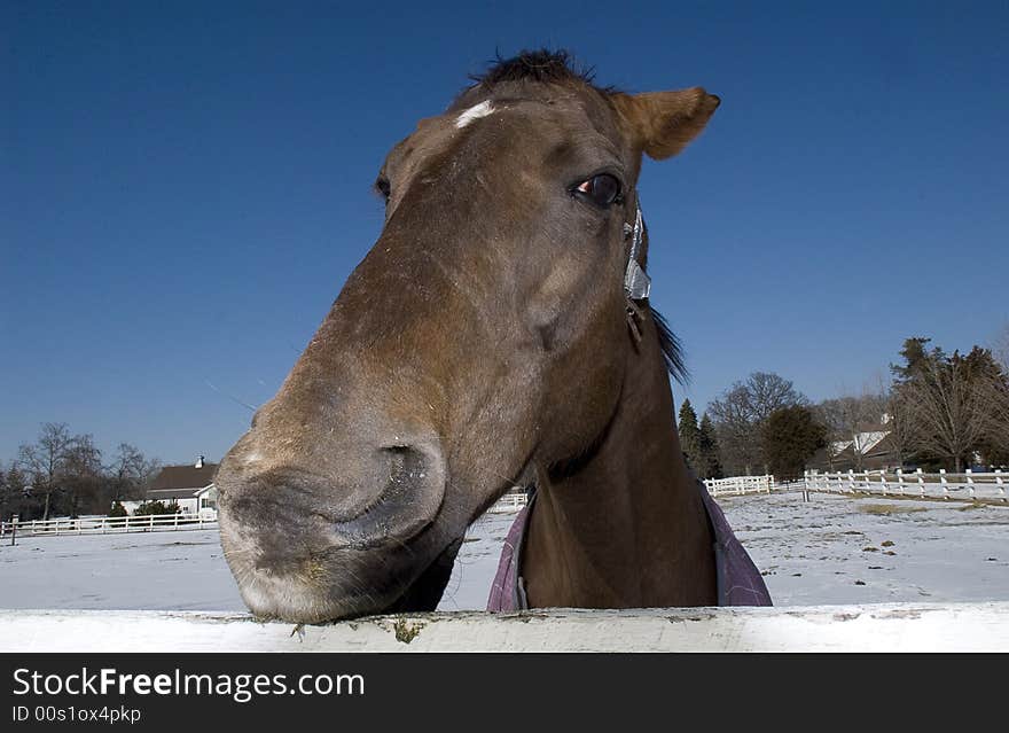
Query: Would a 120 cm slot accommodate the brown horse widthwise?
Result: Yes.
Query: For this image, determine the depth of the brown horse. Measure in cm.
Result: 89.0 cm.
